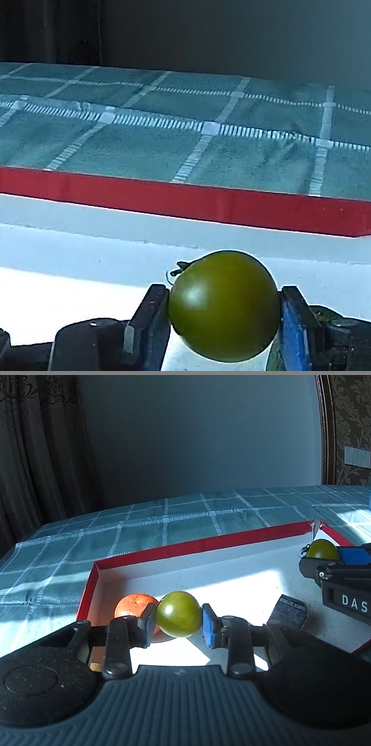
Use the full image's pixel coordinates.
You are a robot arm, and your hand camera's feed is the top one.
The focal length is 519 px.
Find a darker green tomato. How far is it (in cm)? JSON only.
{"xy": [225, 303], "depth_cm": 12.6}
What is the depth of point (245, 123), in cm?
43.5
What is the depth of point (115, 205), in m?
0.267
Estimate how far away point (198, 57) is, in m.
1.207
